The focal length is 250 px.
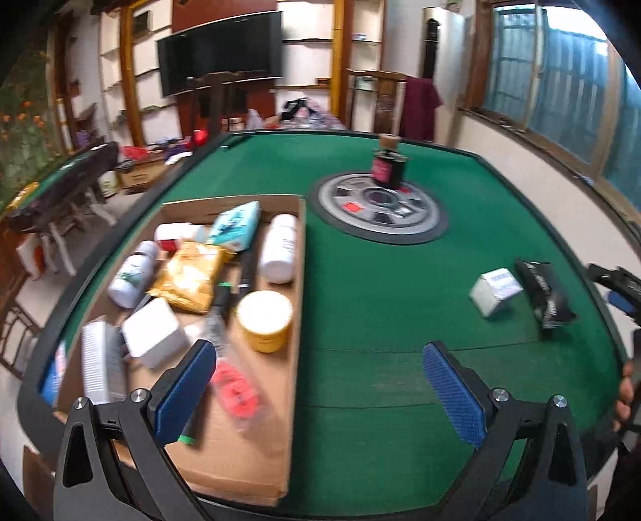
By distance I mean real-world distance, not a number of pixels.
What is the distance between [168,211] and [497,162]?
1849 millimetres

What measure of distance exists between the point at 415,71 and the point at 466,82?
17.54 inches

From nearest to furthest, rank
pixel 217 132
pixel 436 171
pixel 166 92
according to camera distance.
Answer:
pixel 436 171, pixel 217 132, pixel 166 92

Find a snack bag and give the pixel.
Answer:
(545, 295)

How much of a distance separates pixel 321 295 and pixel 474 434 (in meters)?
0.19

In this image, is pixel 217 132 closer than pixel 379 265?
No

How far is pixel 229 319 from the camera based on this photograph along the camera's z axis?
20.2 cm

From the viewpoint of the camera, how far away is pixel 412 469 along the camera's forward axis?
4.79 inches

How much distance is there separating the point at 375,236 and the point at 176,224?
242 millimetres

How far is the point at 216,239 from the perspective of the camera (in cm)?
24.7

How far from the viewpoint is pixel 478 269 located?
0.878 ft

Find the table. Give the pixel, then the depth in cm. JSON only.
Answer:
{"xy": [361, 313], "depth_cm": 22.1}

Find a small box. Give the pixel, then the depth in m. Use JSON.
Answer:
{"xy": [495, 291], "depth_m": 0.198}

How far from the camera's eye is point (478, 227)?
1.109ft

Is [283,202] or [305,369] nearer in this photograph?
[305,369]

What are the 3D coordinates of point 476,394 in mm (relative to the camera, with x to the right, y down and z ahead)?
(53, 42, 63)

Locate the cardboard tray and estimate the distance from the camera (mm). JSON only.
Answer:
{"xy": [299, 281], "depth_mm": 197}

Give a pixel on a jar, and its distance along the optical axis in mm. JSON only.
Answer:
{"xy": [265, 321], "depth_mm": 168}

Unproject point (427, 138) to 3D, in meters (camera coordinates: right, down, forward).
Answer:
(0.587, -0.713, 1.109)

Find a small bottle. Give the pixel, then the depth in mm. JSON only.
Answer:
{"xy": [387, 164], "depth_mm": 367}

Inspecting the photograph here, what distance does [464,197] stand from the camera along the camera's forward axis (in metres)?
0.41

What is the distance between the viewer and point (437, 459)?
12.5 centimetres

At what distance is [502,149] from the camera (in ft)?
3.83
